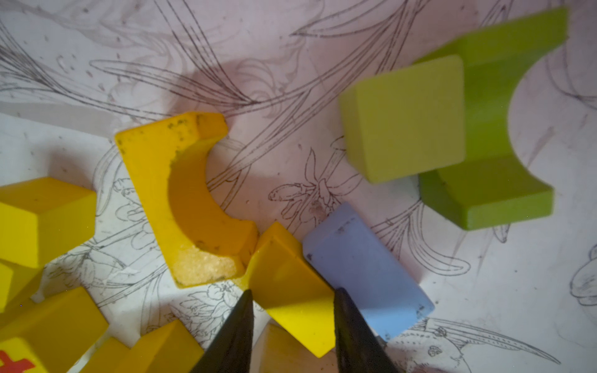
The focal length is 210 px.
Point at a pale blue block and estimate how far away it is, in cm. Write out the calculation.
Position in the image: (364, 268)
Opposite edges: (321, 223), (410, 327)
Apparent size = sqrt((410 - 321)^2 + (327 - 223)^2) = 137 px
Real size ≈ 6.2 cm
Distance from the camera = focal length * real size / apparent size = 210 * 6.2 / 137 = 9.5 cm
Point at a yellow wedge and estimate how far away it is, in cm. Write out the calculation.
Position in the image: (284, 277)
Opposite edges: (271, 317), (316, 272)
Apparent size = sqrt((316 - 271)^2 + (317 - 272)^2) = 64 px
Real size ≈ 3.0 cm
Distance from the camera = focal length * real size / apparent size = 210 * 3.0 / 64 = 9.8 cm
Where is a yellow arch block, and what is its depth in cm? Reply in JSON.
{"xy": [190, 200], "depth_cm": 8.5}
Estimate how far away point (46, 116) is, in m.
0.096
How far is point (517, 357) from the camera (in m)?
0.120
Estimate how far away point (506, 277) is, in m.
0.108
